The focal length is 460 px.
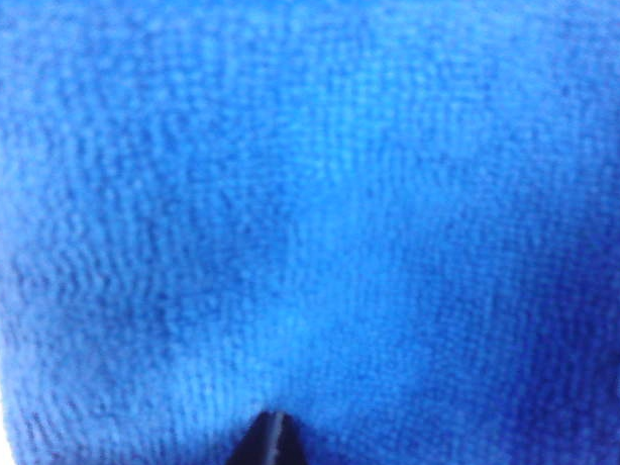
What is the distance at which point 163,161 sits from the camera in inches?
3.06

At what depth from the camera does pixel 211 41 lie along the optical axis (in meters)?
0.072

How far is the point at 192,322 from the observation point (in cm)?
8.9

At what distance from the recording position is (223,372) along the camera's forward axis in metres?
0.094

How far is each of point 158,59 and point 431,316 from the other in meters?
0.070

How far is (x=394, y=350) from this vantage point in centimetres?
9.8

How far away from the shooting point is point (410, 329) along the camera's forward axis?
0.318 ft

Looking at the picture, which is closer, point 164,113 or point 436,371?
point 164,113

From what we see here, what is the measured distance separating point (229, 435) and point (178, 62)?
75mm

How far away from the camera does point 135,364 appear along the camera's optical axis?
0.090 metres

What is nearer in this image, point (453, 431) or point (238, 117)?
point (238, 117)

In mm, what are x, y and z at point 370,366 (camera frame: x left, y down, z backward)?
(-13, 29, -100)

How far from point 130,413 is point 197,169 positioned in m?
0.053

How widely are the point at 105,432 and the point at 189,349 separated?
25 mm

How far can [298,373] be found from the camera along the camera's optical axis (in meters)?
0.098

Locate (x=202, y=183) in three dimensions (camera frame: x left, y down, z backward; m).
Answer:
(0.019, -0.008, -0.080)

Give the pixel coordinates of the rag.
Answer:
(310, 214)

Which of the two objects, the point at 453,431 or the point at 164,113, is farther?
the point at 453,431
